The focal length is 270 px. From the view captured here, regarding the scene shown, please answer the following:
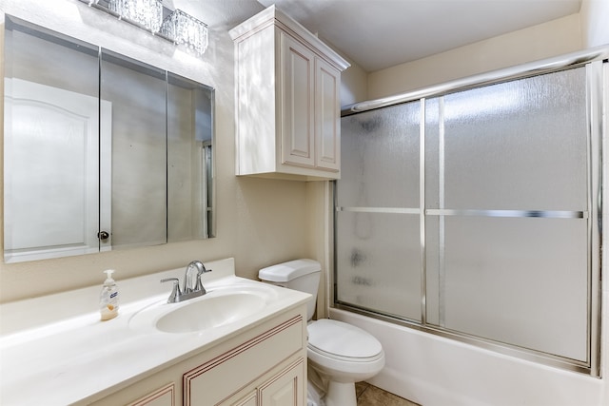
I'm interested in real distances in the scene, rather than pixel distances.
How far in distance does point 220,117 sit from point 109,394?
1.20 metres

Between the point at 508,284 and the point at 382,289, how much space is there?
74cm

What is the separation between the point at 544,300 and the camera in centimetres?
141

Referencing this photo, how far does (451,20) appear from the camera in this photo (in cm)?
188

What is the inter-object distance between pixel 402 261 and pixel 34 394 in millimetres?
1769

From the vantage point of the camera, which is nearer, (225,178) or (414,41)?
(225,178)

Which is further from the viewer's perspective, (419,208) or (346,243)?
(346,243)

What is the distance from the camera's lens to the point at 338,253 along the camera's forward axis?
2.13 meters

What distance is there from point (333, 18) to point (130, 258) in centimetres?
188

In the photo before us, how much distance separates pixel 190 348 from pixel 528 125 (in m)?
1.85

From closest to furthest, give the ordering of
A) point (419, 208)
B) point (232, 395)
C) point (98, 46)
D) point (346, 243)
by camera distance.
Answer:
1. point (232, 395)
2. point (98, 46)
3. point (419, 208)
4. point (346, 243)

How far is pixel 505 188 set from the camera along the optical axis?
4.95 ft

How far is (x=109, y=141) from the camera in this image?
1.03m

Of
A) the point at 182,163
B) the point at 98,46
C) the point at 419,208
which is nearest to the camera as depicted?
the point at 98,46

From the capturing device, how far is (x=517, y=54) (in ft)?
6.58

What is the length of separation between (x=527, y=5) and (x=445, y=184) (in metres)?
1.28

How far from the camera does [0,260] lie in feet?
2.70

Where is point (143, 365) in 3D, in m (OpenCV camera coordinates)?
(-0.39, 0.39, 0.66)

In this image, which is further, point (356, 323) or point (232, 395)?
point (356, 323)

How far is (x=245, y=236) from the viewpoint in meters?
1.58

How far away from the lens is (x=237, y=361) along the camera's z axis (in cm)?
85

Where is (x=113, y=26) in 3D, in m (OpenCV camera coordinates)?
(-0.73, -0.68, 1.05)

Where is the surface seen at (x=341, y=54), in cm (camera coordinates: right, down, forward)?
(31, -125, 229)
